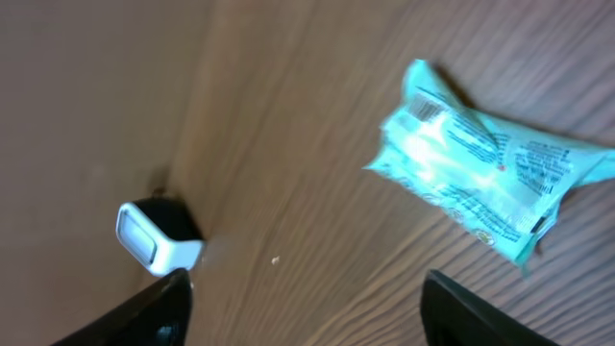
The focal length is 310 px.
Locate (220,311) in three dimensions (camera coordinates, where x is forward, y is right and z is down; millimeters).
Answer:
(480, -130, 217)

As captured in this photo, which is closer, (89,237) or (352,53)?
(352,53)

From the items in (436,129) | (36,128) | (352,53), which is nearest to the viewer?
(436,129)

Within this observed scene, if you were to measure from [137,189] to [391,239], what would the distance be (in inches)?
18.93

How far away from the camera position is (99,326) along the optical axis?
0.060 m

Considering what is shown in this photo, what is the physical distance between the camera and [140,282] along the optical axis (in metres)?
0.751

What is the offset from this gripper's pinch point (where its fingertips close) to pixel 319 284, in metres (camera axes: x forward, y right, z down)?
(0.230, 0.016, 0.083)

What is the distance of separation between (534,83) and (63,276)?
2.610ft

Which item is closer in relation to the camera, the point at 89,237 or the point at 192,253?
the point at 192,253

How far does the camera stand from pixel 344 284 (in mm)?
302

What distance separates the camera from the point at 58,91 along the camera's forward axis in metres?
0.377

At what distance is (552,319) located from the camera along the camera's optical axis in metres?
0.189

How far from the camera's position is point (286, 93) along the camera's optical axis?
12.99 inches

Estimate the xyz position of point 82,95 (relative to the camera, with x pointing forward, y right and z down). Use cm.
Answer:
(39.7, -28.6, -9.8)

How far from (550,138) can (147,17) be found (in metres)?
0.421

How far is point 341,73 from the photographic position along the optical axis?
27.9 cm

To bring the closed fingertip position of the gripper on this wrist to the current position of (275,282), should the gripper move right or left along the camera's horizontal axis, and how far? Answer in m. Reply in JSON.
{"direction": "left", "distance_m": 0.035}

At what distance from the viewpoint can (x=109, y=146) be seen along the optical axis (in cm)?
47.0

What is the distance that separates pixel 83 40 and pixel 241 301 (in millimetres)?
380

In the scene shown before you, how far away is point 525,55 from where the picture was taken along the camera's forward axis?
0.185 meters

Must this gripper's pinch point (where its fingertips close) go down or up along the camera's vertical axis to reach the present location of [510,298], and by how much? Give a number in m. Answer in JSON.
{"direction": "down", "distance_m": 0.049}

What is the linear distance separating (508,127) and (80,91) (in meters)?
0.462

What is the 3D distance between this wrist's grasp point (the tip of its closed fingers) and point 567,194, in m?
0.174

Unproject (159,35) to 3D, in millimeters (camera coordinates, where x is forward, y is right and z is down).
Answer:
(398, -186, -176)

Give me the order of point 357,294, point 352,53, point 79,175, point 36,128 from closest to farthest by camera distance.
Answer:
point 352,53 < point 357,294 < point 36,128 < point 79,175

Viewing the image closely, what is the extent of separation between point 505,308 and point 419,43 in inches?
7.64
